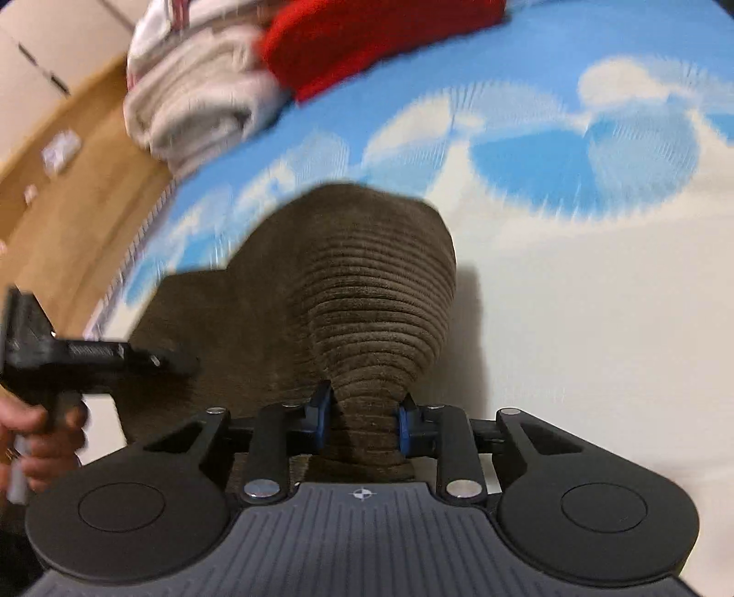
1. depth from camera for the blue-and-white bed cover located at (x=596, y=299)
Reply in plain English.
Maybe 7.8 inches.
2. Which of the two, the cream towel located at (x=197, y=106) or the spot at (x=455, y=363), is further from the camera? Reply in plain English.
The cream towel located at (x=197, y=106) is farther.
3. Next: the spot at (x=458, y=76) or the spot at (x=265, y=116), which is closer to the camera? Reply in plain English.
The nearer one is the spot at (x=458, y=76).
4. I'd like to know which is nearer the camera: the spot at (x=495, y=265) or the spot at (x=251, y=146). Reply in plain English.
Should be the spot at (x=495, y=265).
5. Distance of the spot at (x=501, y=368) from the lens? Reply in plain English.
About 8.5 inches.
6. Please report the distance between the lens and the spot at (x=147, y=264). Reply in plain English.
Roughly 31.4 inches from the viewpoint.
7. What's the as-the-crow-flies distance from the blue-and-white bed cover located at (x=596, y=299) to the spot at (x=147, y=264)? Reply in plain English.
Straight line: 38.3 inches.
